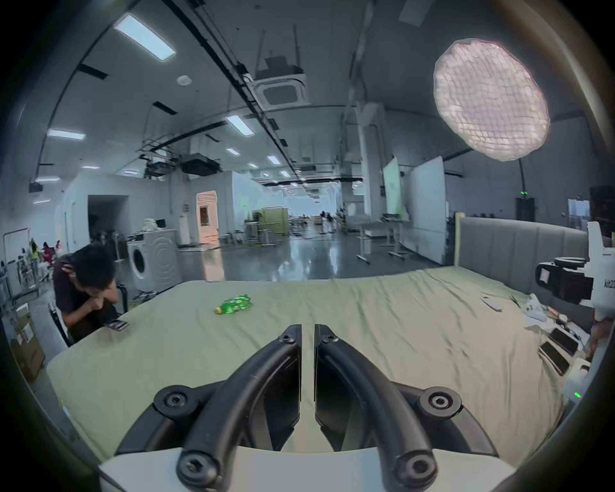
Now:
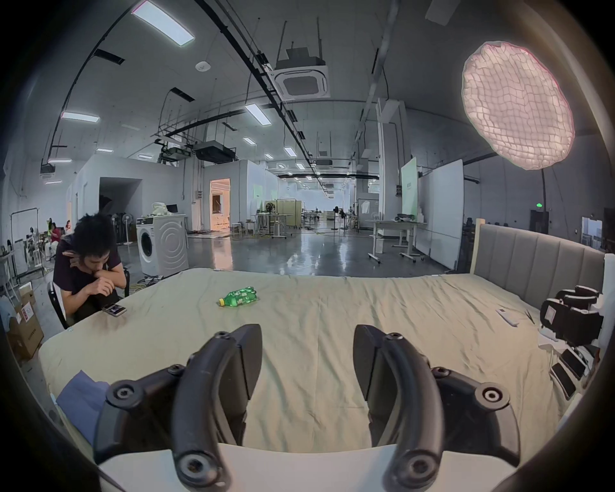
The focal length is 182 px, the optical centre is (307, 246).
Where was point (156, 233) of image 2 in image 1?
[147, 249]
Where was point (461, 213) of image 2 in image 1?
[443, 208]
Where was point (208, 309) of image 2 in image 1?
[206, 318]
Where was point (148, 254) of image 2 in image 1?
[141, 270]
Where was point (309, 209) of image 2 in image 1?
[297, 216]
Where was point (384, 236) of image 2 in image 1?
[372, 237]
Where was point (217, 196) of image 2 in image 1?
[204, 208]
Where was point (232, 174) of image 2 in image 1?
[217, 186]
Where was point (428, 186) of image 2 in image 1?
[411, 184]
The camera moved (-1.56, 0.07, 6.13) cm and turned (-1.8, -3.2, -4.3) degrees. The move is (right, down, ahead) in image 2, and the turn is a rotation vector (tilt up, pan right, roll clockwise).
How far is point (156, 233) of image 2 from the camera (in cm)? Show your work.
Match in image 1: (147, 249)
Lens distortion: too large to triangulate
Estimated depth ~ 179.3 cm
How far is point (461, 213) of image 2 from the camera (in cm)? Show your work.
Match in image 1: (443, 208)
Lens distortion: too large to triangulate
Estimated depth ~ 205.5 cm
